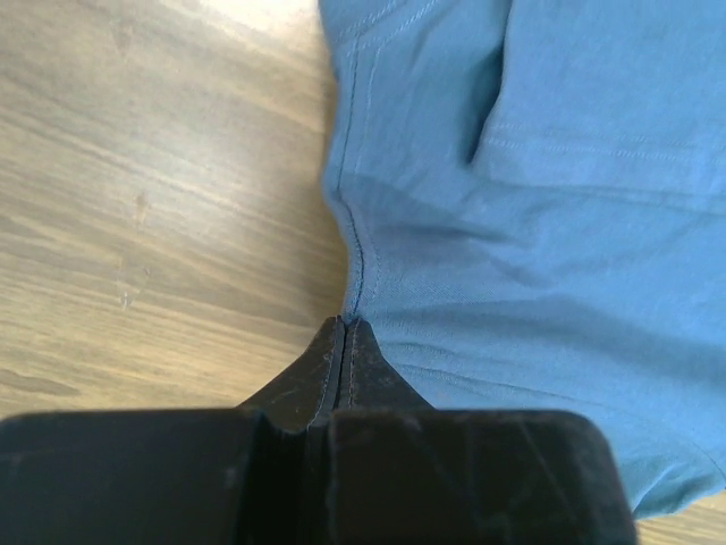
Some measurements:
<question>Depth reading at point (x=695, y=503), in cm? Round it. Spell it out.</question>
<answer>thirty centimetres</answer>
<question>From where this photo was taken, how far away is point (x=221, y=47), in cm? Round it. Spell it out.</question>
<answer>fifteen centimetres</answer>
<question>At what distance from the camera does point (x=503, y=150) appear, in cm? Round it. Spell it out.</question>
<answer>sixteen centimetres</answer>
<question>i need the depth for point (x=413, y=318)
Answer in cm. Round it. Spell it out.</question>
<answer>twenty centimetres</answer>
